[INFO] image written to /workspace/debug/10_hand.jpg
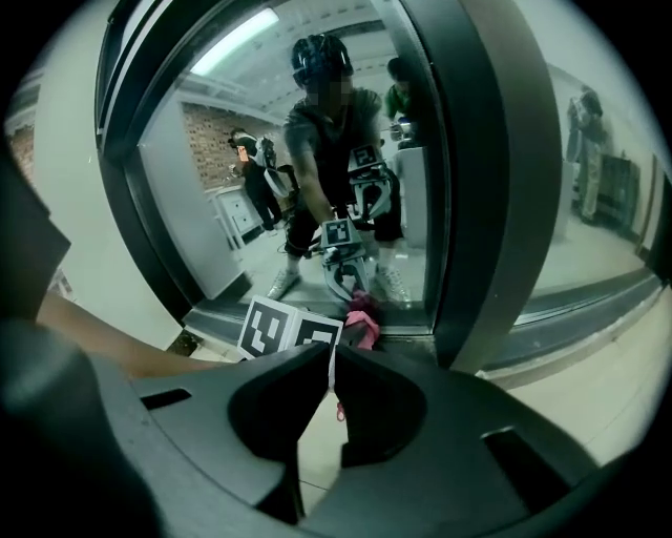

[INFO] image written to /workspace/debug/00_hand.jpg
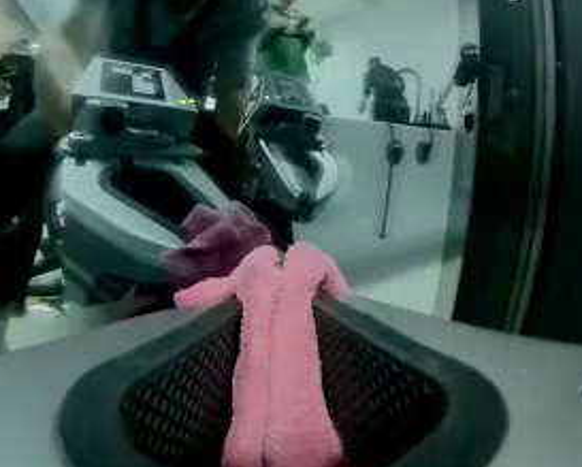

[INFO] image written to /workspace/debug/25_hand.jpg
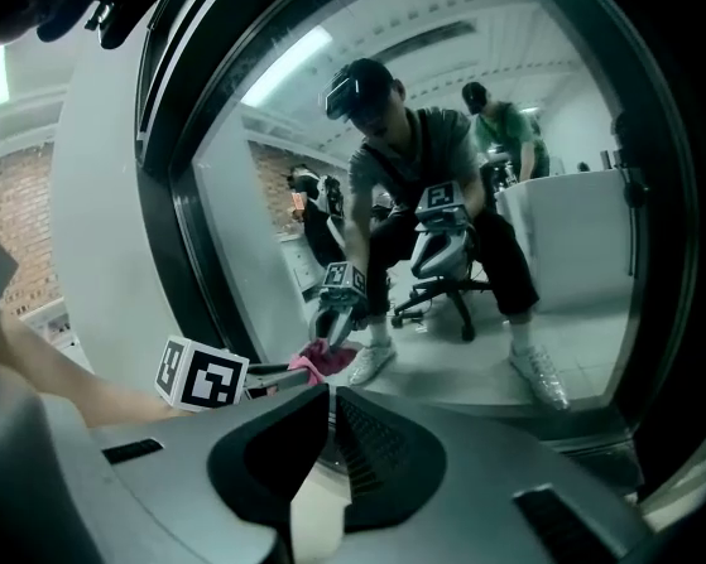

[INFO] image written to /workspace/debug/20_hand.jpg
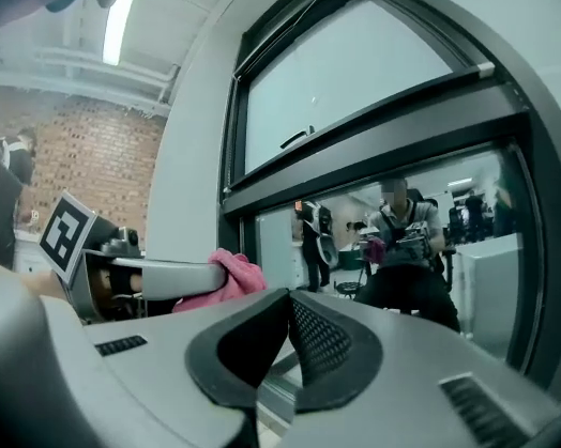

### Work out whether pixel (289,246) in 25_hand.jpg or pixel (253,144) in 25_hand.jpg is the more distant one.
pixel (253,144) in 25_hand.jpg

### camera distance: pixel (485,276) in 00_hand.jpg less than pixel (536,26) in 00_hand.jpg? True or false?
false

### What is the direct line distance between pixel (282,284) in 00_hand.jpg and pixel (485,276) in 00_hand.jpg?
0.324m

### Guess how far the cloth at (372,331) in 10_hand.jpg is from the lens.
0.284m

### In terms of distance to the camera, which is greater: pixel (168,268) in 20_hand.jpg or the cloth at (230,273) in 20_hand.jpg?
the cloth at (230,273) in 20_hand.jpg

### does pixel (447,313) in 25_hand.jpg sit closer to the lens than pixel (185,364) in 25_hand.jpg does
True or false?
false

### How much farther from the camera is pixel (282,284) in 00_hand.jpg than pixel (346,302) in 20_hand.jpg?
0.022m

